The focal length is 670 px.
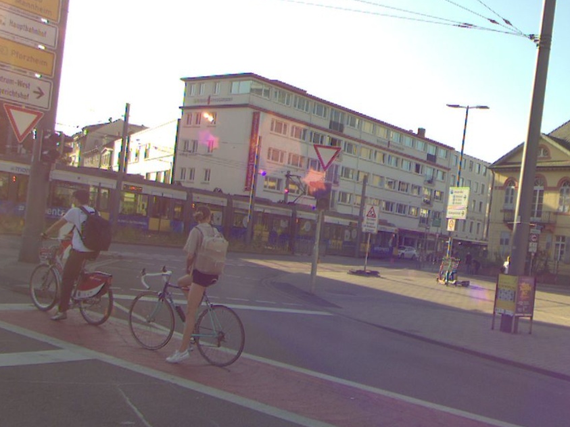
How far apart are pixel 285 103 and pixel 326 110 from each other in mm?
6605

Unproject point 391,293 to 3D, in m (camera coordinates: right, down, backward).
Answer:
(3.78, 2.71, -23.03)

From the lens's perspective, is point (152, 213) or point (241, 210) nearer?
point (152, 213)

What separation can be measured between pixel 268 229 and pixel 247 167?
2064cm

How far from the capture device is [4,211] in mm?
32632

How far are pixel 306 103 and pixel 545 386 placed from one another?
65342 mm

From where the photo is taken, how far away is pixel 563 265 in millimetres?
49138

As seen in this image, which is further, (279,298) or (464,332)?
(279,298)

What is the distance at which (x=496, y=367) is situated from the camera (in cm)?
1001

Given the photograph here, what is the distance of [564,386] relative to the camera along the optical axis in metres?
9.10

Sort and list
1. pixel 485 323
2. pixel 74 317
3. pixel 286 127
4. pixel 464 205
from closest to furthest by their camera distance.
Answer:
pixel 74 317 < pixel 485 323 < pixel 464 205 < pixel 286 127

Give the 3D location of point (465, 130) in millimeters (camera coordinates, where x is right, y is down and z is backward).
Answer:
(9366, -4179, -33905)

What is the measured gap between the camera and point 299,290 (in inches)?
791

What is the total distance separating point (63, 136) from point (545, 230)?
42.4 metres

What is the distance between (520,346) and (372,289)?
38.1 feet

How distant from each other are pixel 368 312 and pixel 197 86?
195ft

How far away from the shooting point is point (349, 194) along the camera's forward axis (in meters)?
79.2

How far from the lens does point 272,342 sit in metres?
9.96

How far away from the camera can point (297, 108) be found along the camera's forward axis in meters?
72.0

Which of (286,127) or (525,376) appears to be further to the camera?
(286,127)

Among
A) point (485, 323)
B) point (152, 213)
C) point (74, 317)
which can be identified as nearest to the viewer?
point (74, 317)

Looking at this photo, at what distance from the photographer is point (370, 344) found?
11.0m

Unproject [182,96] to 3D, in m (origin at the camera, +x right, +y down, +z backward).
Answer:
(-10.60, -11.84, -73.52)
